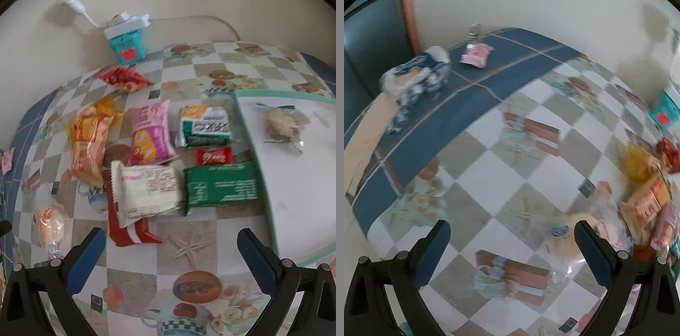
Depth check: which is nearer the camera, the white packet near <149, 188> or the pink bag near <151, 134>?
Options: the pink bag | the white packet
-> the white packet
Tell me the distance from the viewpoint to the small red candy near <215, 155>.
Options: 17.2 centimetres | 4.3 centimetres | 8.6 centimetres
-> 17.2 centimetres
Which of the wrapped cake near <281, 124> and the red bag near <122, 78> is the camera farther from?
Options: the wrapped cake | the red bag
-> the red bag
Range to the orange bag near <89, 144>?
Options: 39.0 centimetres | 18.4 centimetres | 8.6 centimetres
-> 18.4 centimetres
